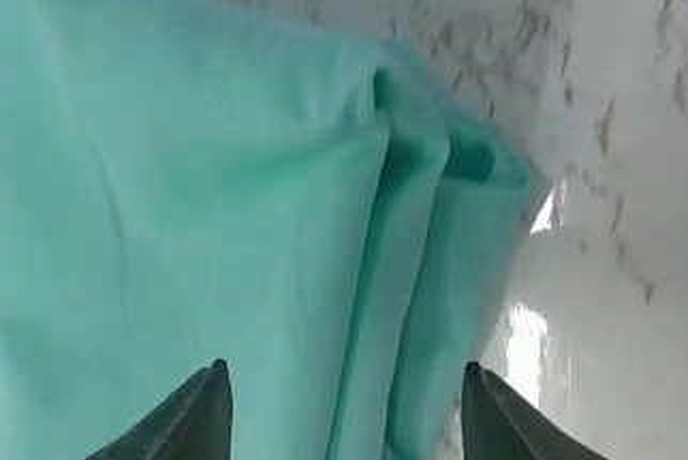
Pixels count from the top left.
If the hand keeps moving straight where it points, how far until the fingertips are level with the teal cloth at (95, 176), in centimetres? 6.7 centimeters
Which direction and how far sideways to align the fingertips with the teal cloth, in centimetres? Left: 6.0 centimeters
